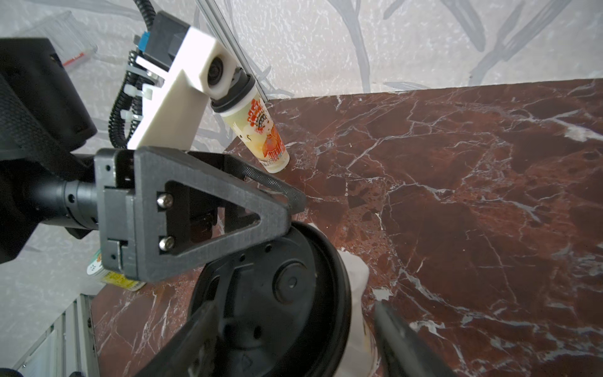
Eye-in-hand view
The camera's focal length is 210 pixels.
Operator: Given the gripper's current pointing direction, how far ahead of the fingertips is the black round lid near column 277, row 287?
Robot: ~0.9cm.
Operator: pointing at the black round lid near column 277, row 287: required horizontal and vertical move
Robot: Left 0.9cm, then up 0.3cm.
